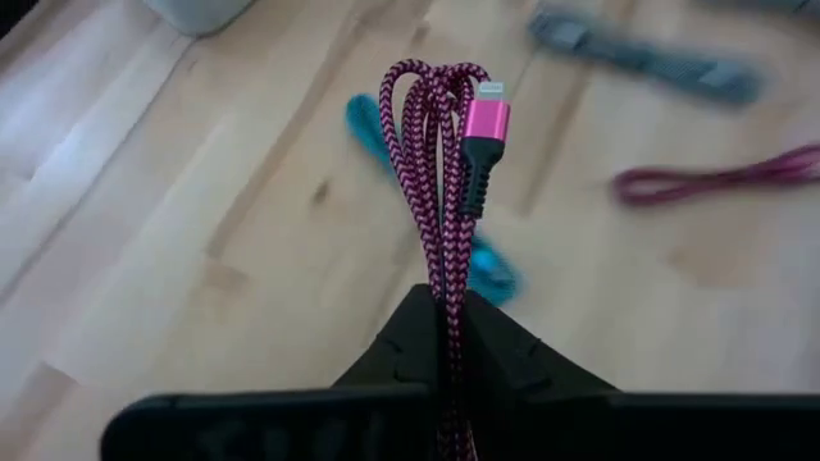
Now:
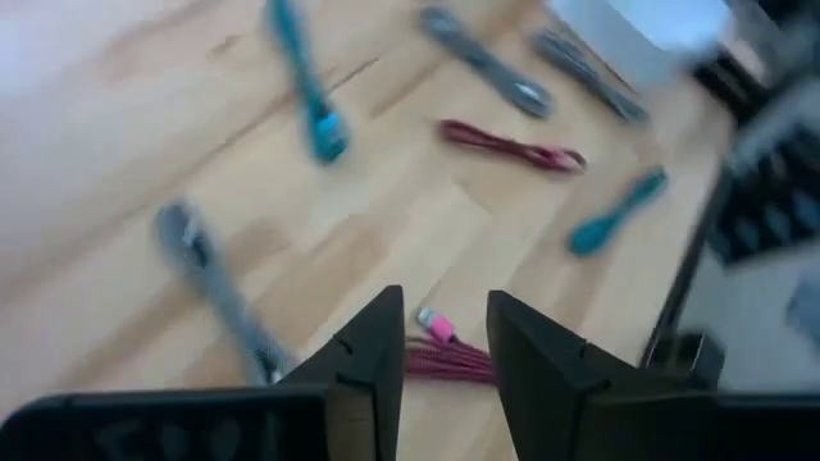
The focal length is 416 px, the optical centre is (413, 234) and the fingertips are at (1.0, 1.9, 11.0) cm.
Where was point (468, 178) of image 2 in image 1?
[679, 246]
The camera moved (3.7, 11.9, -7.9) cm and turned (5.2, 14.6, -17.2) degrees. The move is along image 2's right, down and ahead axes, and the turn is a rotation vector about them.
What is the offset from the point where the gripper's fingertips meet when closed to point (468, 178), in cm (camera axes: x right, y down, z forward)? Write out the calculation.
Same point in image 1: (679, 246)
Lens distortion: small
Without the rotation = (679, 246) rotated by (-5.2, -14.6, 17.2) degrees = (533, 336)
Disparity in y = 336 - 178 = 158 px
Pixels from centre = 336 - 234 = 102 px
Depth = (focal length * move down - pixels from centre * move ahead) / disparity = (416 * 11.9 - 102 * (-7.9)) / 158 = (4950.4 - (-805.8)) / 158 = 5756.2 / 158 = 36.4 cm
Right of the camera = (x - centre x) * depth / focal length = (468 - 413) * 36.4 / 416 = 4.8 cm
Down from the camera = (y - centre y) * depth / focal length = (178 - 234) * 36.4 / 416 = -4.9 cm
Offset = (right, down, depth) - fingertips = (4.8, -4.9, 36.4) - (1.0, 1.9, 11.0) = (3.8, -6.8, 25.4) cm
Between the fingers? no
